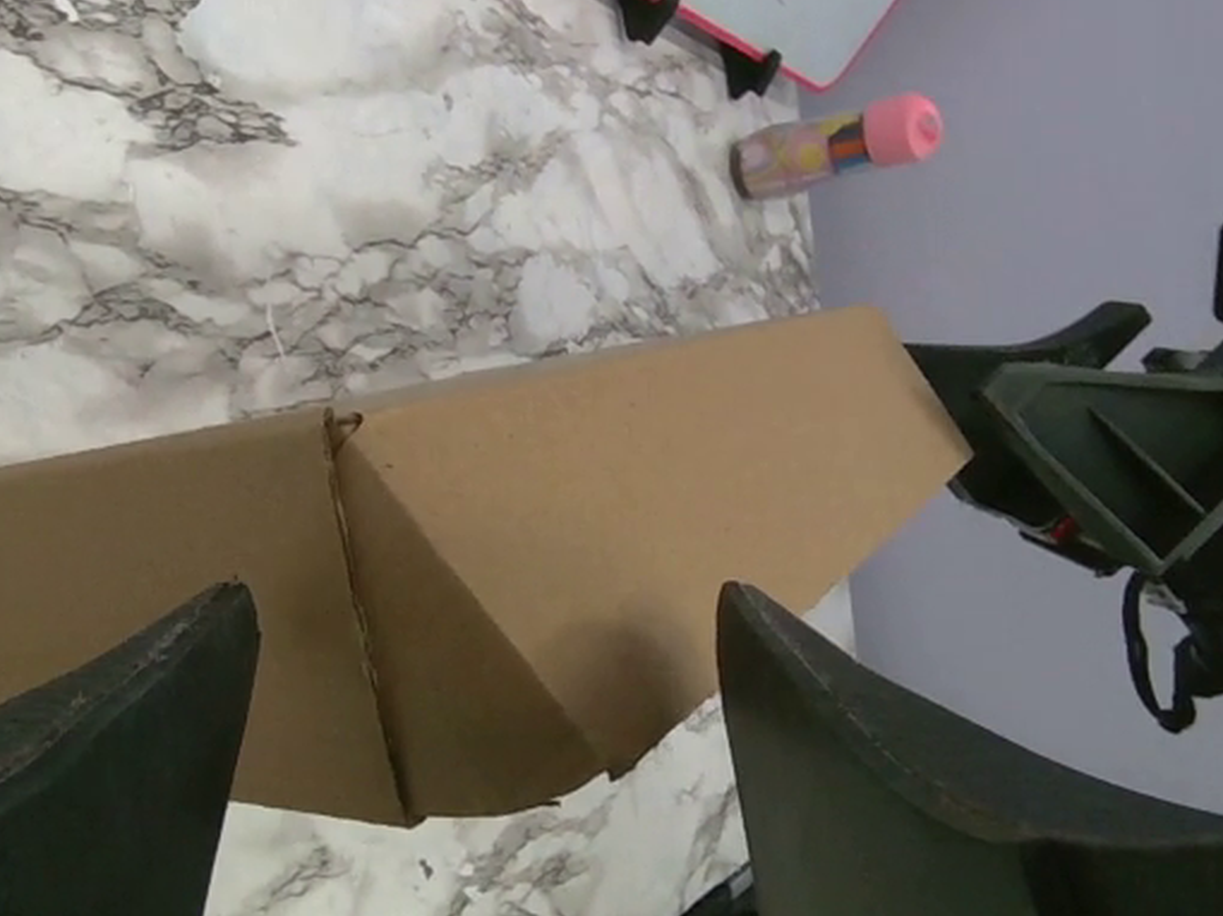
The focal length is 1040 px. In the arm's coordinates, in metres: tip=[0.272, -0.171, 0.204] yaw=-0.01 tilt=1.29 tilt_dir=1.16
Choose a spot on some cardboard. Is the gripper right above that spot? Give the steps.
Cardboard: pixel (483, 531)
Where the gripper would land: (481, 603)
Error right in the picture ≈ 0.001 m
Error up in the picture ≈ 0.011 m
Picture right, in the arm's axes = (cos(yaw), sin(yaw)) = (cos(-0.01), sin(-0.01)) = (1.000, -0.010)
Picture up, in the arm's axes = (-sin(yaw), cos(yaw)) = (0.010, 1.000)
Move = error right × picture right + error up × picture up = 0.001 × (1.000, -0.010) + 0.011 × (0.010, 1.000) = (0.001, 0.011) m
New position = tip + move = (0.272, -0.171) + (0.001, 0.011) = (0.273, -0.160) m
Length of the move = √(0.001² + 0.011²) = 0.011 m
Lined up (within 0.02 m)? 0.011 < 0.02, so yes
